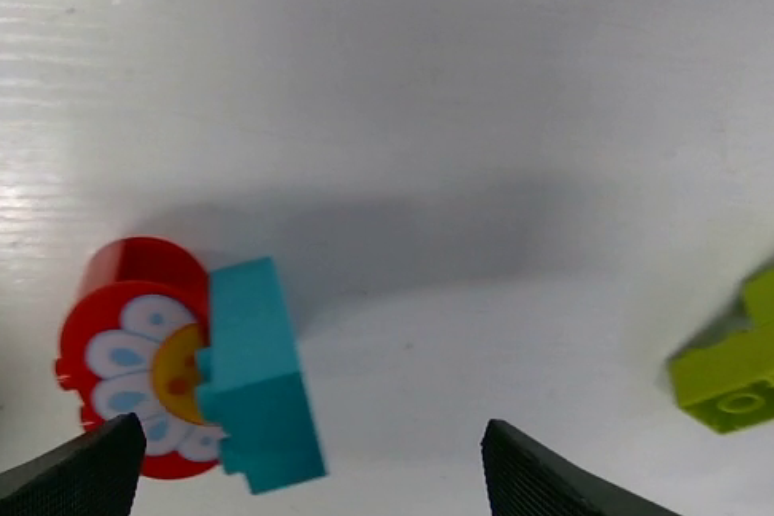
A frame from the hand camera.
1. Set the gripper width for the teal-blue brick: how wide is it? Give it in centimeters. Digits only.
2.3
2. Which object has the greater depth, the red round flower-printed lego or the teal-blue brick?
red round flower-printed lego
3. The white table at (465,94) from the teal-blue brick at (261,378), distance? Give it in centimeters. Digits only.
10.0
